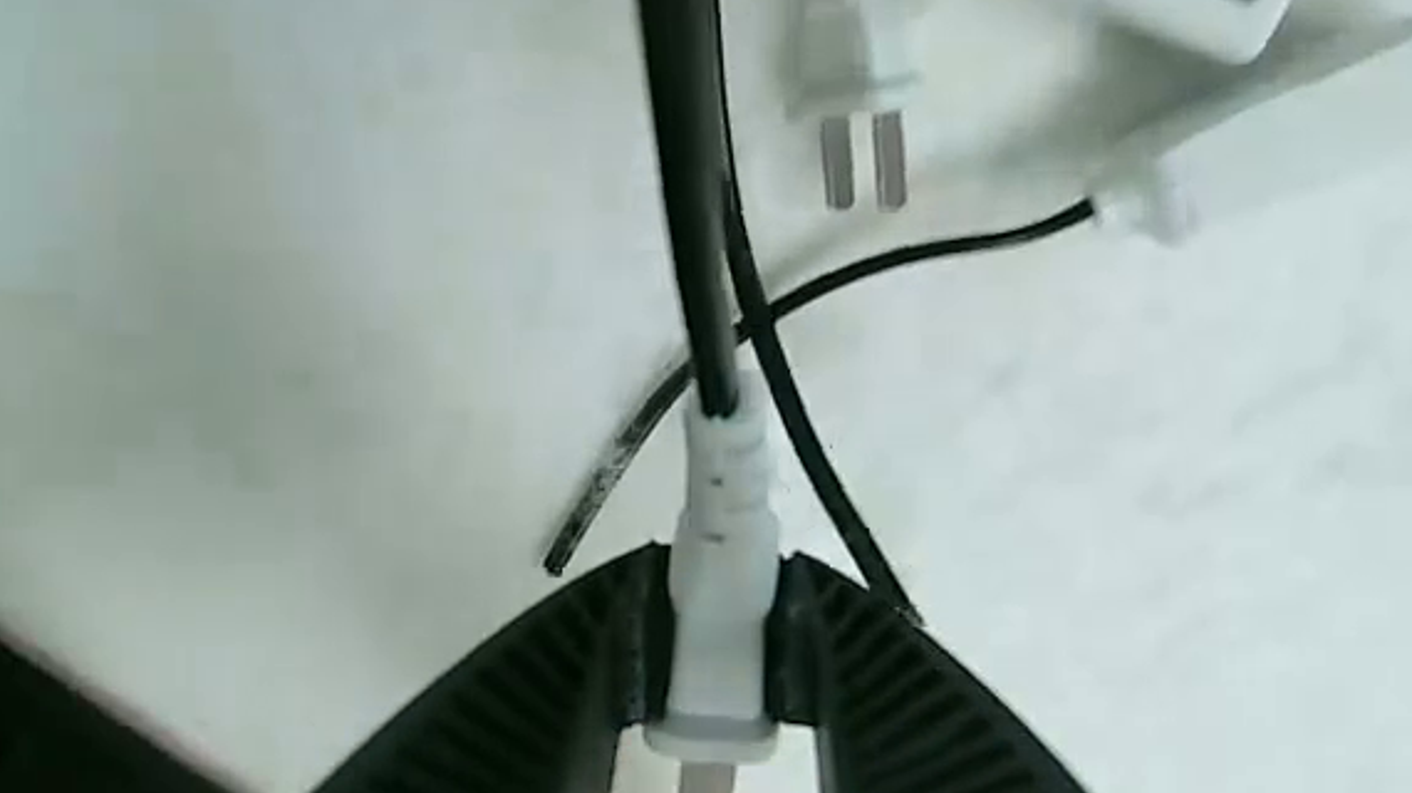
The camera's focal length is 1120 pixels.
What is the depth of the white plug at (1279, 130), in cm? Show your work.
True size ~ 1.9 cm
Edges: (1256, 75), (1304, 190)
Apparent size = sqrt((1304 - 1256)**2 + (190 - 75)**2) = 125 px
Distance = focal length * true size / apparent size = 1120 * 1.9 / 125 = 17.0 cm
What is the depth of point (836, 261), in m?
0.210
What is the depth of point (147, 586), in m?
0.233
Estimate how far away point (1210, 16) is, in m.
0.174
